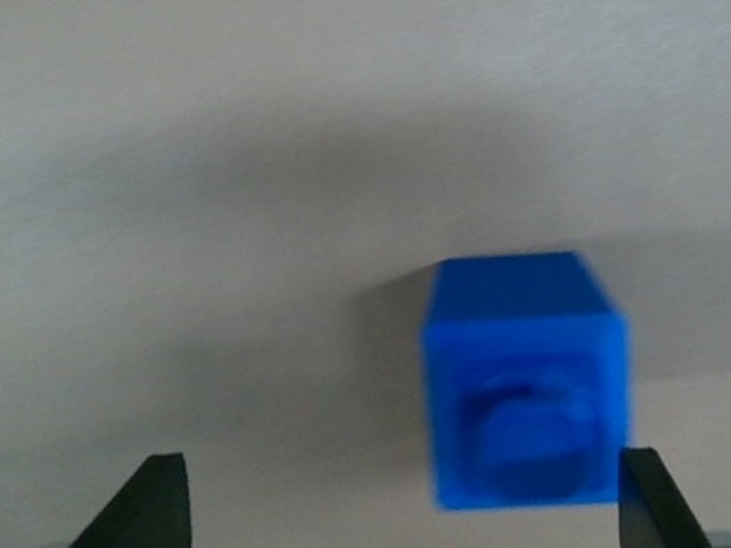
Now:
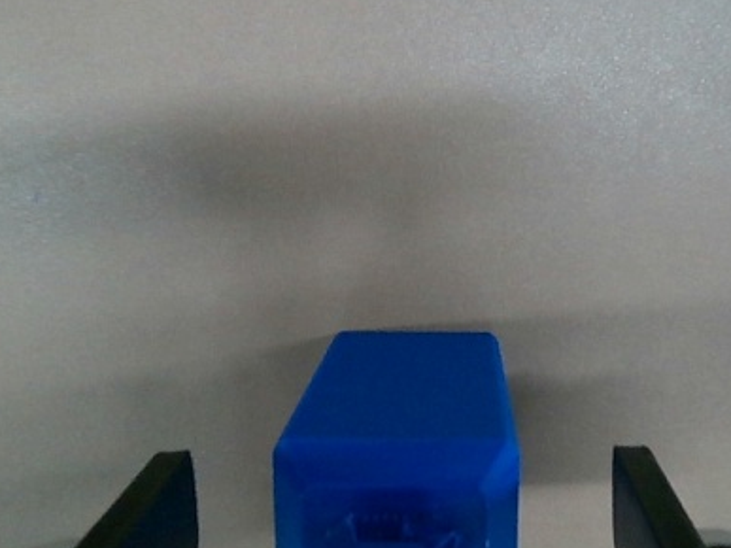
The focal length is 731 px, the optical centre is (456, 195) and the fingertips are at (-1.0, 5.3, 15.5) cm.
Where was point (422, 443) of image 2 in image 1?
[547, 320]
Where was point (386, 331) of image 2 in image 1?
[482, 257]
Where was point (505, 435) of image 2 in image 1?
[610, 312]
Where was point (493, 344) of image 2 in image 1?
[583, 258]
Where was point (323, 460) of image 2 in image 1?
[466, 341]
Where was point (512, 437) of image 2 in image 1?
[617, 314]
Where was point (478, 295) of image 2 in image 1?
[559, 224]
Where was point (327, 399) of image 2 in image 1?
[452, 302]
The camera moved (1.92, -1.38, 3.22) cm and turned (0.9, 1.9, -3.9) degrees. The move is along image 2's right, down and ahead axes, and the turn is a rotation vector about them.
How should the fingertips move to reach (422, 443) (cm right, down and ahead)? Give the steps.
Match in image 1: (547, 320)
Lens distortion: small
Corrected for the turn = (547, 320) rotated by (-0.9, -1.9, 3.9) degrees = (514, 336)
Shift in y = 336 − 443 = -107 px
Pixels from centre = 336 − 195 = 141 px
Depth = (focal length × move down − pixels from centre × move ahead) / shift = (731 × (-1.38) − 141 × 3.22) / (-107) = (-1008.78 − 454.02) / (-107) = -1462.8 / (-107) = 13.7 cm
Right of the camera = (x − centre x) × depth / focal length = (422 − 456) × 13.7 / 731 = -0.6 cm
Down from the camera = (y − centre y) × depth / focal length = (443 − 195) × 13.7 / 731 = 4.6 cm
From the fingertips = (right, down, depth) − fingertips = (-0.6, 4.6, 13.7) − (-1.0, 5.3, 15.5) = (0.4, -0.7, -1.8) cm
If I closed now, would that point be between the fingertips? yes
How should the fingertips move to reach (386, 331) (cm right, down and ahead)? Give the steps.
Match in image 1: (482, 257)
Lens distortion: small
Corrected for the turn = (482, 257) rotated by (-0.9, -1.9, 3.9) degrees = (453, 269)
Shift in x = 453 − 386 = 67 px
Pixels from centre = 453 − 456 = -3 px
Depth = (focal length × move right − pixels from centre × move ahead) / shift = (731 × 1.92 − (-3) × 3.22) / 67 = (1403.52 − (-9.66)) / 67 = 1413.18 / 67 = 21.1 cm
Right of the camera = (x − centre x) × depth / focal length = (386 − 456) × 21.1 / 731 = -2.0 cm
Down from the camera = (y − centre y) × depth / focal length = (331 − 195) × 21.1 / 731 = 3.9 cm
From the fingertips = (right, down, depth) − fingertips = (-2.0, 3.9, 21.1) − (-1.0, 5.3, 15.5) = (-1.0, -1.4, 5.6) cm
If I closed now, would that point be between the fingertips? no
